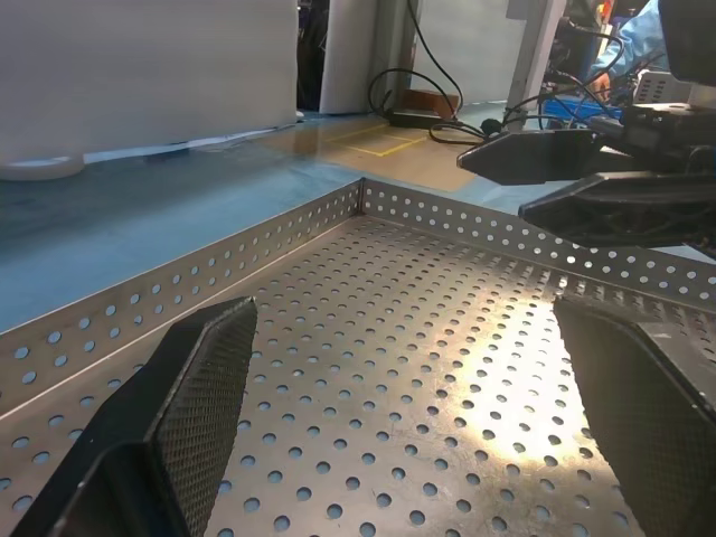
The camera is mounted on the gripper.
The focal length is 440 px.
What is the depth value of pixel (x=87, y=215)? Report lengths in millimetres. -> Approx. 408 mm.
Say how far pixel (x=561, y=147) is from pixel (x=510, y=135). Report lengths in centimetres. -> Approx. 2.9 cm.
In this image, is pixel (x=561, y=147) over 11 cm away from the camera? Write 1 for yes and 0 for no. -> 1
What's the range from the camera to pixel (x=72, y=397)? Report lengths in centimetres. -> Approx. 21.4 cm.
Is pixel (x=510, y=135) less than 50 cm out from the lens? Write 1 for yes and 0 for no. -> 1
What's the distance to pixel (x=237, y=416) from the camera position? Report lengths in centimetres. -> Approx. 8.9 cm.
